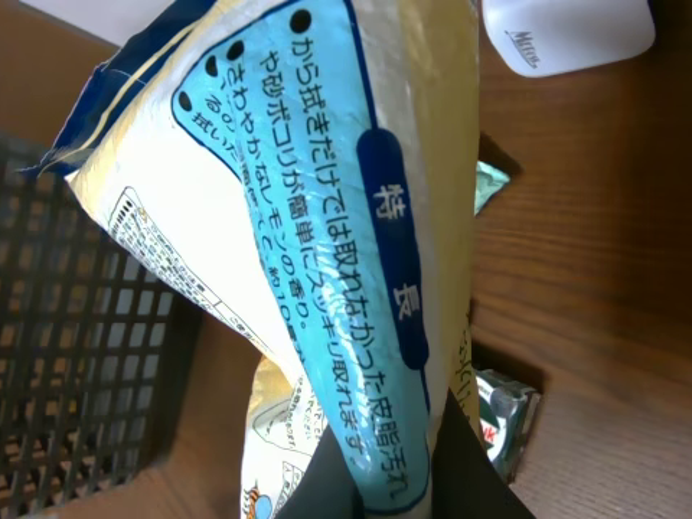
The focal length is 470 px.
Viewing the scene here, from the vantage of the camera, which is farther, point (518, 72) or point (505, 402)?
point (518, 72)

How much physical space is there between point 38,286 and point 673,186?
0.504 metres

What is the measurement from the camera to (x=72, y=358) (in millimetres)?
475

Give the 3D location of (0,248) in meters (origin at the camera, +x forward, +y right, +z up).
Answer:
(0.420, -0.293, 0.009)

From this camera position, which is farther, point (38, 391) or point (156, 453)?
point (156, 453)

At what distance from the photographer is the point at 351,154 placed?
0.059 meters

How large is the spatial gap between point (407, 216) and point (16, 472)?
21.35 inches

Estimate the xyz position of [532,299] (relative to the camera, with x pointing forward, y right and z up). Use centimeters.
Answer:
(28.7, 11.8, -2.5)

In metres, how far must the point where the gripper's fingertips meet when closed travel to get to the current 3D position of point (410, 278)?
0.046

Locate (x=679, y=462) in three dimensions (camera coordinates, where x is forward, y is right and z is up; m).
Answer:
(0.220, 0.167, -0.102)

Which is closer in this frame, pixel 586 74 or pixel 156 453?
pixel 586 74

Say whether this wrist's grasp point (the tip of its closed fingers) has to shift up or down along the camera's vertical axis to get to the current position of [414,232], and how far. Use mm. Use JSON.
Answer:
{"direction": "up", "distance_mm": 38}

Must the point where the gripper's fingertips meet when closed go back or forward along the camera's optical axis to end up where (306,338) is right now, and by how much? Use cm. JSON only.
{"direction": "back", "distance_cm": 3.1}

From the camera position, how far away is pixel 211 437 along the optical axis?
0.524m

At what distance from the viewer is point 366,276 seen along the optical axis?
6.0 cm

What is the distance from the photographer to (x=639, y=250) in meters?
0.247

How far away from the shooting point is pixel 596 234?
26.5 centimetres

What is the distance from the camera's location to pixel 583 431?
255 mm

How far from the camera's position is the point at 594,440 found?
0.817ft

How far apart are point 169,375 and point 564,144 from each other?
0.482 m

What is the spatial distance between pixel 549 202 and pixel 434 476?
0.263 m

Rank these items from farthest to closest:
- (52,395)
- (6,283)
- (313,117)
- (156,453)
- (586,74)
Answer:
(156,453) → (52,395) → (6,283) → (586,74) → (313,117)

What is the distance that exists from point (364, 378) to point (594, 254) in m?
0.250

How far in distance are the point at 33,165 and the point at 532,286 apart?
428mm

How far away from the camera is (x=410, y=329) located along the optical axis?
2.42 inches

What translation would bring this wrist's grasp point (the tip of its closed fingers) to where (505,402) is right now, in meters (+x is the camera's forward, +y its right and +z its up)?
(0.171, 0.086, -0.049)

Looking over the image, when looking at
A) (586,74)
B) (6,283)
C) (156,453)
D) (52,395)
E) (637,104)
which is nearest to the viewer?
(637,104)
